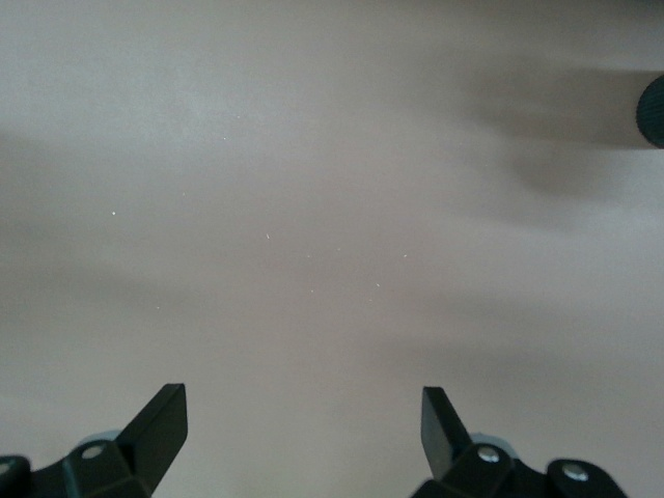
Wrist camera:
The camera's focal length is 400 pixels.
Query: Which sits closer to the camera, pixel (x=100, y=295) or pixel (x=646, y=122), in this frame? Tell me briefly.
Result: It looks like pixel (x=646, y=122) is nearer.
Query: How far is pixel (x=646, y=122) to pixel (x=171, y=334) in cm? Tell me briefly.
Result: Estimated: 69.3 centimetres.
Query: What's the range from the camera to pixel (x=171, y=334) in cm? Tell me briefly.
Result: The depth is 59.1 centimetres.
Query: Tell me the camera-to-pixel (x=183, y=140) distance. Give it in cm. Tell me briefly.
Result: Depth: 54.4 centimetres.
